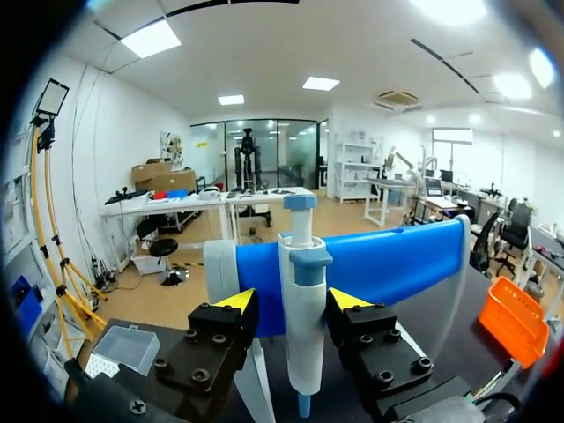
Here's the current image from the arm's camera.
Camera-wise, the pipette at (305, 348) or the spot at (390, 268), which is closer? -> the pipette at (305, 348)
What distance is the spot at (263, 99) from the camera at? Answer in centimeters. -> 391.2 cm
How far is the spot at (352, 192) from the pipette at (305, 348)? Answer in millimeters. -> 4625 mm
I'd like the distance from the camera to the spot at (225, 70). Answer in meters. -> 2.173 m
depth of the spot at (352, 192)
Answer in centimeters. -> 440.8 cm
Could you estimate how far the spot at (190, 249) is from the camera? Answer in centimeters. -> 220.3 cm
